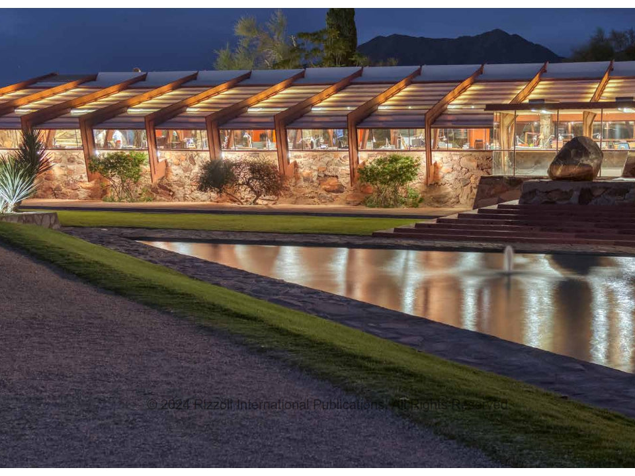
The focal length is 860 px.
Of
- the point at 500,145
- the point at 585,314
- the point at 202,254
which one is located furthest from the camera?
the point at 500,145

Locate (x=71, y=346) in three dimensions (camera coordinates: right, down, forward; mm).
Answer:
(-2266, 995, 7977)

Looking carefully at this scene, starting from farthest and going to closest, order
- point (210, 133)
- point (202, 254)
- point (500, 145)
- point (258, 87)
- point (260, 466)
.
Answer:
1. point (258, 87)
2. point (210, 133)
3. point (500, 145)
4. point (202, 254)
5. point (260, 466)

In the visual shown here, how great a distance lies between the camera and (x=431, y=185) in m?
33.5

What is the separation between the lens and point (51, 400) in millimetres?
6305

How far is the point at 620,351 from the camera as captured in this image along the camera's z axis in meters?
9.54

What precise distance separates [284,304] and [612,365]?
14.9 feet

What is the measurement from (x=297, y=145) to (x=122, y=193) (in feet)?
26.2

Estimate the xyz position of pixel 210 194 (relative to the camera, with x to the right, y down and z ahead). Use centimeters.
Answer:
(-449, -184, 3616)

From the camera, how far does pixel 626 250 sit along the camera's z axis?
1857cm

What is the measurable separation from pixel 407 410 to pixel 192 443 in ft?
5.58

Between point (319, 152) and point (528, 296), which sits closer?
point (528, 296)

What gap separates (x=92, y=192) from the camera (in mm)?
37858

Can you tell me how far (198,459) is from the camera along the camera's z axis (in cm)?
527

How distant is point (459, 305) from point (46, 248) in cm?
695

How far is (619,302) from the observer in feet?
41.1

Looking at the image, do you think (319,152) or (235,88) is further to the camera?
(235,88)

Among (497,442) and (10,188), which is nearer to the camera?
(497,442)

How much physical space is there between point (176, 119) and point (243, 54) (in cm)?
2827

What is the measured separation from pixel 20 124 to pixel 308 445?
36.6 meters

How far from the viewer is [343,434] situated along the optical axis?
227 inches

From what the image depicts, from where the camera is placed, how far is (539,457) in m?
5.52

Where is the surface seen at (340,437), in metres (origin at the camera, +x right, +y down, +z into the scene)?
(0.16, 1.32, 5.71)
